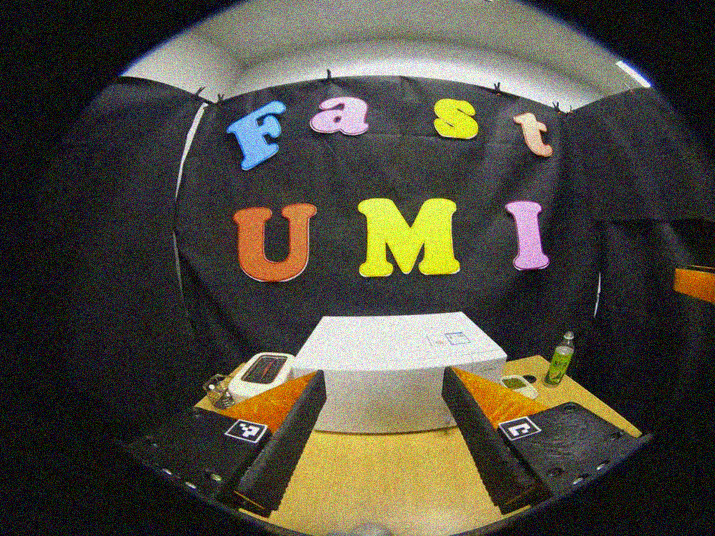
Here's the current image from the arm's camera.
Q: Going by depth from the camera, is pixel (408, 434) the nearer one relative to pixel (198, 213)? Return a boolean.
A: True
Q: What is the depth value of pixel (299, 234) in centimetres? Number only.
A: 77.8
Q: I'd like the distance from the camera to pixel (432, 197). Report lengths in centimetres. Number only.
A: 76.4
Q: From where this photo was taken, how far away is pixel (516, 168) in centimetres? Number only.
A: 69.4
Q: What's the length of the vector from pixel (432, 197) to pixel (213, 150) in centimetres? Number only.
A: 89.8
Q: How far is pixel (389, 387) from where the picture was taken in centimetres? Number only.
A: 36.2
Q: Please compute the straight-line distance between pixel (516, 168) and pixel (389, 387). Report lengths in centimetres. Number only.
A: 93.6
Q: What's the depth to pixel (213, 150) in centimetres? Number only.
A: 72.3
